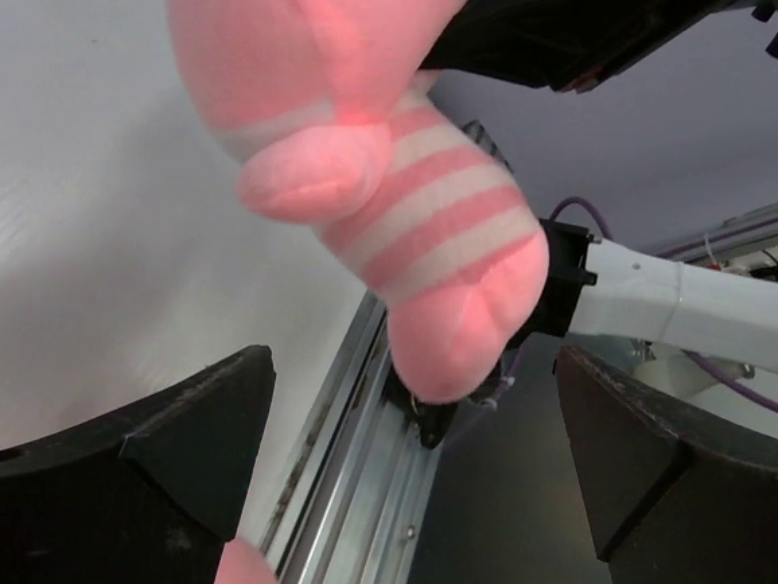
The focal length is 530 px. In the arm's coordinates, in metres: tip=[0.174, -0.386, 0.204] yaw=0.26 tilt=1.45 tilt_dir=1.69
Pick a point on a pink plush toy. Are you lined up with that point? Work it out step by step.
Pink plush toy: pixel (300, 57)
Going straight down, the gripper lands at: (131, 451)
Error right in the image ≈ -0.054 m, after correcting for the viewing angle (in raw pixels, the point is right of the landing spot)
Error up in the image ≈ 0.065 m
Image right, in the arm's axes = (cos(yaw), sin(yaw)) = (cos(0.26), sin(0.26)) = (0.966, 0.257)
Image up, in the arm's axes = (-sin(yaw), cos(yaw)) = (-0.257, 0.966)
Move = error right × image right + error up × image up = -0.054 × (0.966, 0.257) + 0.065 × (-0.257, 0.966) = (-0.069, 0.049) m
New position = tip + move = (0.174, -0.386) + (-0.069, 0.049) = (0.105, -0.337) m
Length of the move = √((-0.069)² + 0.049²) = 0.085 m
Lined up (within 0.02 m)? 0.085 ≥ 0.02, so no
